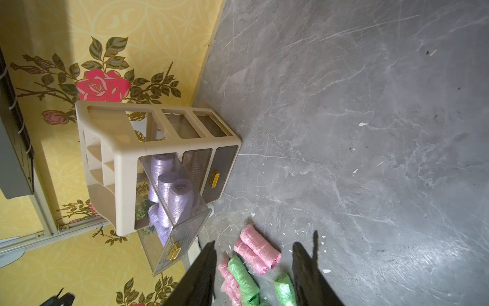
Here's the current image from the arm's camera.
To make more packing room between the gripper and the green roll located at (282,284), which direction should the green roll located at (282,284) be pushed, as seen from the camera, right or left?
right
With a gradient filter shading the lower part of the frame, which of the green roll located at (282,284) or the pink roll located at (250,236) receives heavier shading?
the green roll
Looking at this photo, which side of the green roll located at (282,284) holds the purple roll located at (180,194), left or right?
left
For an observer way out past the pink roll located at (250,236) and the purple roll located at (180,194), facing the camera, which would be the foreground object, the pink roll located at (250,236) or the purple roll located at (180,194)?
the pink roll
